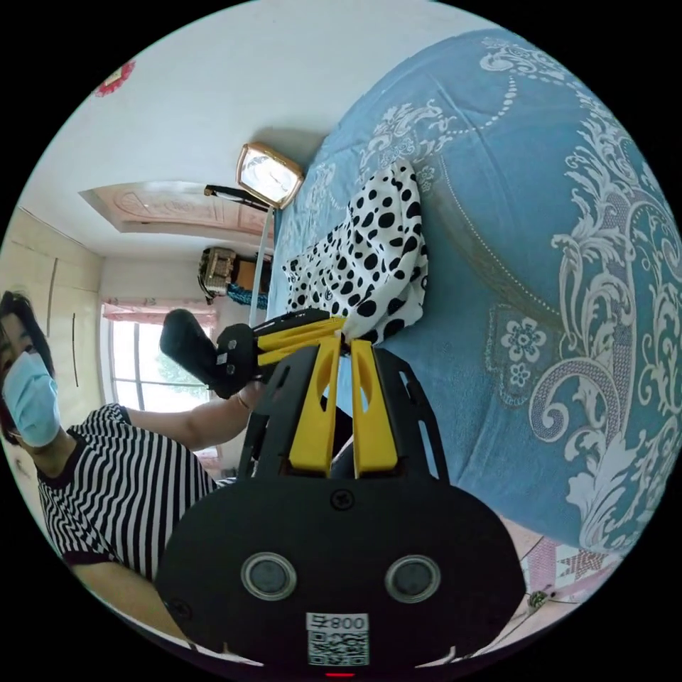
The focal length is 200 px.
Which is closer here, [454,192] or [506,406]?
[506,406]

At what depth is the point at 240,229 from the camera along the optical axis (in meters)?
2.02

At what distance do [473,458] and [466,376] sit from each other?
3.78 inches

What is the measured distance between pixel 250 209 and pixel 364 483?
2250mm

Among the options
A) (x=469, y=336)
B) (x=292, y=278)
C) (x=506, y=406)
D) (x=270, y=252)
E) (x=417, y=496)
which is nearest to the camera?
(x=417, y=496)

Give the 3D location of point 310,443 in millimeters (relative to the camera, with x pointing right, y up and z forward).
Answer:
(-12, -34, 65)

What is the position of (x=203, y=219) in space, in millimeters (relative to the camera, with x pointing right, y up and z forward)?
(-1612, 1454, 1662)

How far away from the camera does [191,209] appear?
4.600 feet

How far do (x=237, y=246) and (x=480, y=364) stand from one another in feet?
9.77

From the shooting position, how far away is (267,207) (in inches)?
52.57

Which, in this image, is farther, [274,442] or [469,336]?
[469,336]

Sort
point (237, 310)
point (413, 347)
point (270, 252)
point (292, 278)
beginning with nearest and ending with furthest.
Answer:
point (413, 347), point (292, 278), point (270, 252), point (237, 310)

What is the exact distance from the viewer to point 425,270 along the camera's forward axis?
253 millimetres

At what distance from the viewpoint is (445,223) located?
9.02 inches

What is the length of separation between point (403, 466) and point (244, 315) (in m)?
3.90

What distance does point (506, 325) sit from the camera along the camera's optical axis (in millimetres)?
165

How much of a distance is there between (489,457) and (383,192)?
435 millimetres

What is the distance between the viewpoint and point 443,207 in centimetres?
22.8

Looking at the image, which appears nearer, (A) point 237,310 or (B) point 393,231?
(B) point 393,231

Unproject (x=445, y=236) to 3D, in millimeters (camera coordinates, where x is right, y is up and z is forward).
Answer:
(141, 152, 231)

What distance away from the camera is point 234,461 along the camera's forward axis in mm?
3518

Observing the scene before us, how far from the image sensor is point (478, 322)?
7.64 inches

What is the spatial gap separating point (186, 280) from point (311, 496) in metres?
4.04
